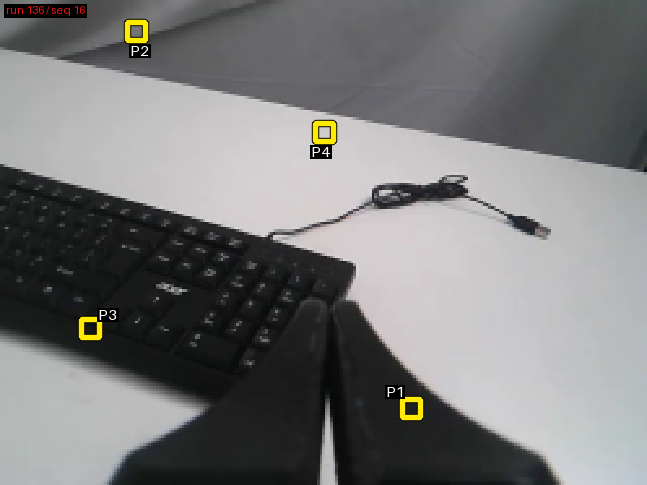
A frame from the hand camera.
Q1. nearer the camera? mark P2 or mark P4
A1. mark P4

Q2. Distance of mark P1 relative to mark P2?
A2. 121.4 cm

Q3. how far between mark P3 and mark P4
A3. 40.5 cm

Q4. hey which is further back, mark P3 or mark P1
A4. mark P3

